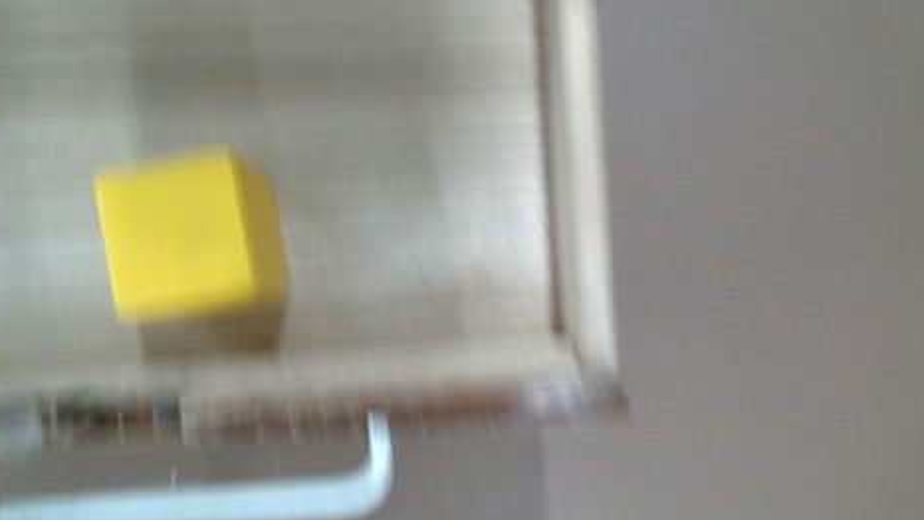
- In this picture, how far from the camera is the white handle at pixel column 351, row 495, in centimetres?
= 27.3
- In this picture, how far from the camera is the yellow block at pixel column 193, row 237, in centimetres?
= 25.4
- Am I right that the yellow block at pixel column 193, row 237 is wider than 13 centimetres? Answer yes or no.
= no
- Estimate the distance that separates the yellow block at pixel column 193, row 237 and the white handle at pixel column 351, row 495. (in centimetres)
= 10.5
